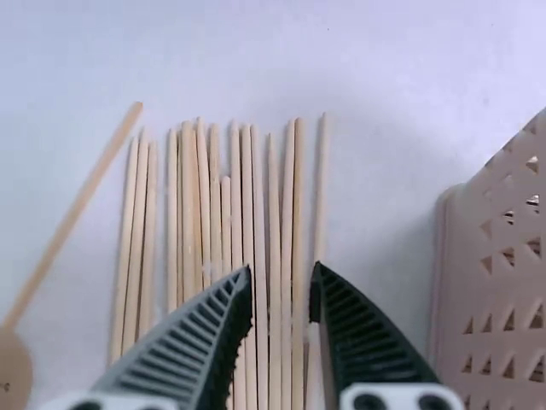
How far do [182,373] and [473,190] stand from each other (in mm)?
165

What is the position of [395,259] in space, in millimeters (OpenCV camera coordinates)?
(72, 32, 215)

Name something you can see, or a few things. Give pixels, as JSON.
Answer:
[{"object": "beige perforated basket", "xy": [494, 290]}]

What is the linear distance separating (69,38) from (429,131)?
0.749 ft

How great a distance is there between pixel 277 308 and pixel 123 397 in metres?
0.13

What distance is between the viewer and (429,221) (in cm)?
22.1

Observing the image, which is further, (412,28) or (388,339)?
(412,28)

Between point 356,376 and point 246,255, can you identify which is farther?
point 246,255

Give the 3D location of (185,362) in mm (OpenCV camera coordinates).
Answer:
(-19, 38, 91)

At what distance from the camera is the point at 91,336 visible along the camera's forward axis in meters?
0.20

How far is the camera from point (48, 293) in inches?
8.06

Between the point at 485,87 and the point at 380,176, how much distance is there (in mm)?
90

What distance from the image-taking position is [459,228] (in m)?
0.20

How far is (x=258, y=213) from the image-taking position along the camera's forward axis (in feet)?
0.71

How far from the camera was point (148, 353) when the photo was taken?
95 mm

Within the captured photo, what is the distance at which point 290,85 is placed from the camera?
0.782 feet

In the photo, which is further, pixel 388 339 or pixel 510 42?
pixel 510 42

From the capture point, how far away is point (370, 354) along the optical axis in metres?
0.09
